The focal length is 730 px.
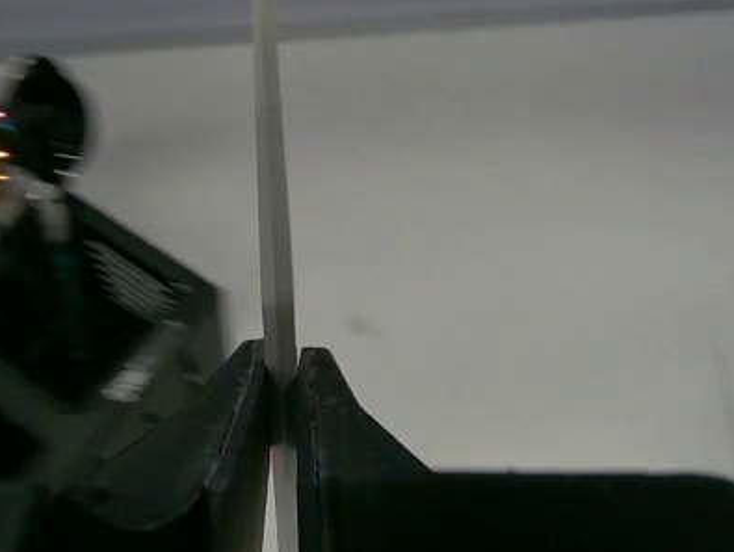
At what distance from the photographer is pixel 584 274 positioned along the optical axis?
527mm

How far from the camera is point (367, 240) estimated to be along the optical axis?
20.23 inches

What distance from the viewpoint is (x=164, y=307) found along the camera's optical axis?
0.349 metres

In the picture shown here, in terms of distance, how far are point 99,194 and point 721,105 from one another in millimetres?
507

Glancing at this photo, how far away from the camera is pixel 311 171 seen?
1.756 feet

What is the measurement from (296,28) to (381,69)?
0.081 m

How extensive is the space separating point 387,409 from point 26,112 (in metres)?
0.269

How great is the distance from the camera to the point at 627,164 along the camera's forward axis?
0.579m

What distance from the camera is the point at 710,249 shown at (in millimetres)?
552

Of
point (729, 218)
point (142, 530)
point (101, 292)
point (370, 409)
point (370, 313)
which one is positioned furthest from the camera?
point (729, 218)

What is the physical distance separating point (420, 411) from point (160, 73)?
328 millimetres

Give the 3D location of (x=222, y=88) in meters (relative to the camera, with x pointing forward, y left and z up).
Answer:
(0.560, 0.113, 0.146)

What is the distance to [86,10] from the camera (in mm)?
565

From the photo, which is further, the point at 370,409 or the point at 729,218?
the point at 729,218

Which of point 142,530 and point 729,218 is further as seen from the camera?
point 729,218

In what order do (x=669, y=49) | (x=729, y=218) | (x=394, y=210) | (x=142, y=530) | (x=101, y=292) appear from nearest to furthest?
(x=142, y=530)
(x=101, y=292)
(x=394, y=210)
(x=729, y=218)
(x=669, y=49)

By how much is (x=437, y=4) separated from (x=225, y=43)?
0.192m

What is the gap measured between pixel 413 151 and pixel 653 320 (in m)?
0.209

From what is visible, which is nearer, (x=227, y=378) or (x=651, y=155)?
(x=227, y=378)

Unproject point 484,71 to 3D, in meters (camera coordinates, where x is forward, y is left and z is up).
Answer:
(0.606, -0.096, 0.168)

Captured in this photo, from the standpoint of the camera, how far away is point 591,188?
56.3 centimetres

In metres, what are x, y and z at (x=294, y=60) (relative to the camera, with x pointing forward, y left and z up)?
(0.584, 0.059, 0.174)

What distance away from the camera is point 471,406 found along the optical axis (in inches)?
18.39
